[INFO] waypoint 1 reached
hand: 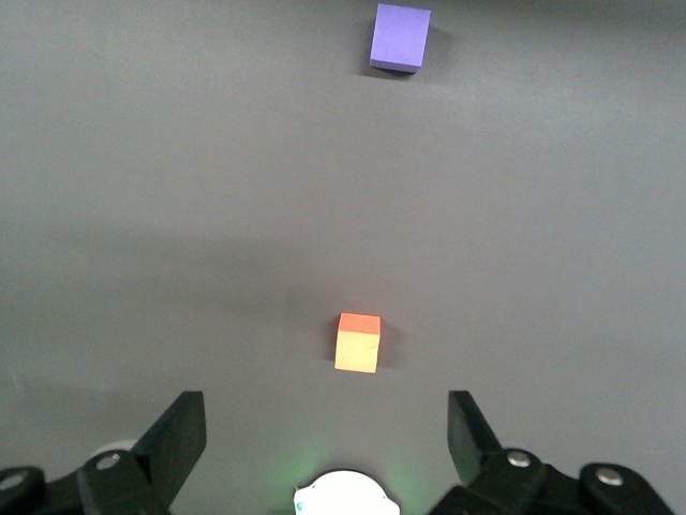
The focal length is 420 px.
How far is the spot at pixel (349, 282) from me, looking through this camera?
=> Around 0.630 m.
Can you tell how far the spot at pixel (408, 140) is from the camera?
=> Around 0.566 m.
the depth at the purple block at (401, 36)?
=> Around 0.479 m.
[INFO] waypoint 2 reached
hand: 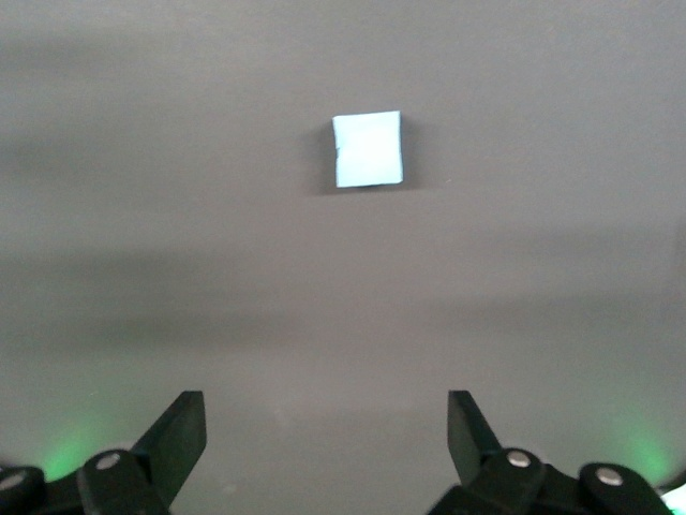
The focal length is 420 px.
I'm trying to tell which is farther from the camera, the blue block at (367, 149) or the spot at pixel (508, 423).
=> The spot at pixel (508, 423).
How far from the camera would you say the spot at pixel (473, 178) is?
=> Around 0.429 m.
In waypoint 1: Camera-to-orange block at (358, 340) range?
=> Around 0.595 m.
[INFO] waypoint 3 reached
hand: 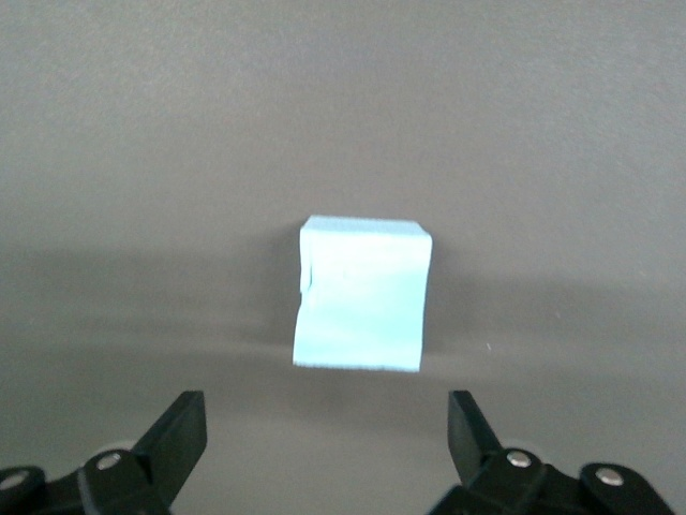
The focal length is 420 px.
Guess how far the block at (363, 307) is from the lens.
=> Around 0.190 m.
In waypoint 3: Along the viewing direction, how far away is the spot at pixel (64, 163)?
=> Around 0.220 m.
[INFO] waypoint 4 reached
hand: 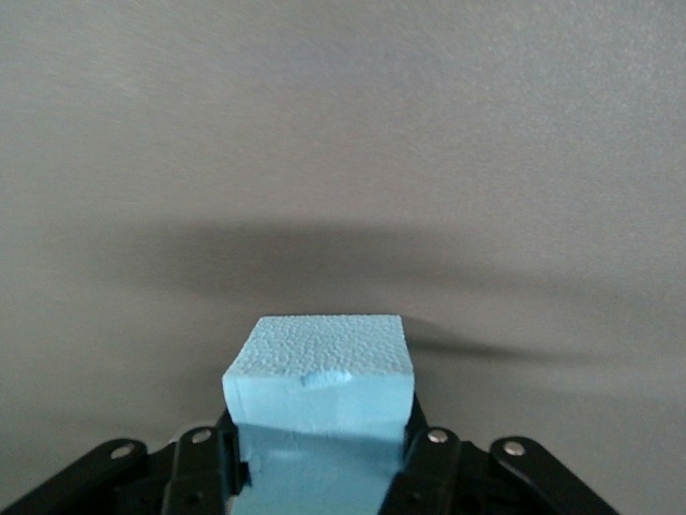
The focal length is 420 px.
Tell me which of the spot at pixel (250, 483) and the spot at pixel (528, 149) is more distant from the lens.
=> The spot at pixel (528, 149).
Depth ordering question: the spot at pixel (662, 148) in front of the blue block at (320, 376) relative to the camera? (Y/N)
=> N.
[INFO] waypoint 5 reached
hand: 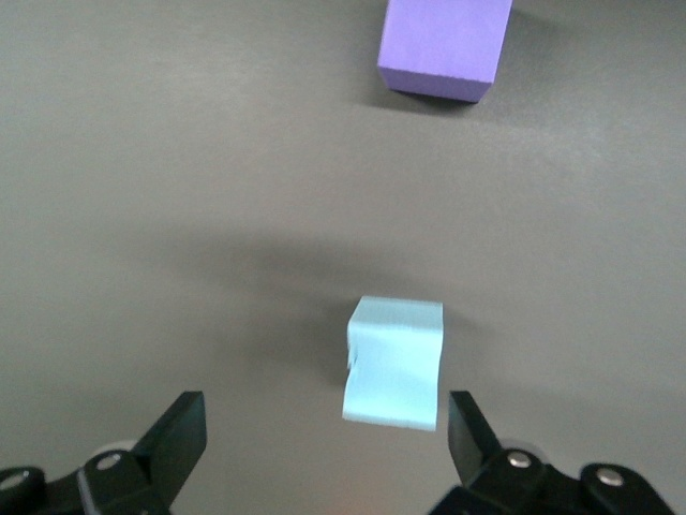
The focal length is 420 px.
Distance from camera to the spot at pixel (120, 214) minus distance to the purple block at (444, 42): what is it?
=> Around 0.115 m.
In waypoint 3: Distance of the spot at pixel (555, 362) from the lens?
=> Around 0.252 m.
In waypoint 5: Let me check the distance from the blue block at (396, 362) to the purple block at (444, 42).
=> Around 0.181 m.
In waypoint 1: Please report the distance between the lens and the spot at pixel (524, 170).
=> Around 0.568 m.
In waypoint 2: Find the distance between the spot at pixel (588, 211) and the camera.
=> Around 0.437 m.
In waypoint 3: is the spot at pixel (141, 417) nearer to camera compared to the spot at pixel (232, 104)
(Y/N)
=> N.
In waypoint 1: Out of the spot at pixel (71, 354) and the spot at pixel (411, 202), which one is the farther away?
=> The spot at pixel (71, 354).
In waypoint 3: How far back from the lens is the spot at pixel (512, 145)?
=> Around 0.224 m.
